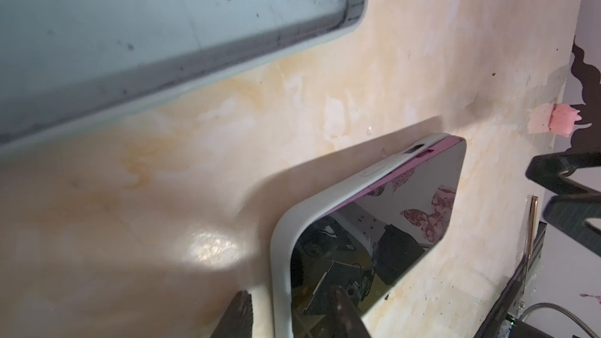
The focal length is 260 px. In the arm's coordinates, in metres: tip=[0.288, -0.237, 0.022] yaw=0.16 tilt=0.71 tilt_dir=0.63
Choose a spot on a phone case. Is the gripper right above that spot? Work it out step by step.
Phone case: pixel (280, 259)
Going straight down, the gripper lands at: (280, 303)
Offset right in the picture ≈ 0.001 m
Offset up in the picture ≈ 0.016 m
Picture right, in the arm's axes = (cos(yaw), sin(yaw)) = (cos(0.16), sin(0.16)) = (0.987, 0.159)
Picture up, in the arm's axes = (-sin(yaw), cos(yaw)) = (-0.159, 0.987)
Move = offset right × picture right + offset up × picture up = 0.001 × (0.987, 0.159) + 0.016 × (-0.159, 0.987) = (-0.002, 0.016) m
Goal = tip + move = (0.288, -0.237) + (-0.002, 0.016) = (0.286, -0.221) m
Distance to move = √((-0.002)² + 0.016²) = 0.016 m
Lined up (within 0.02 m)? 0.016 < 0.02, so yes
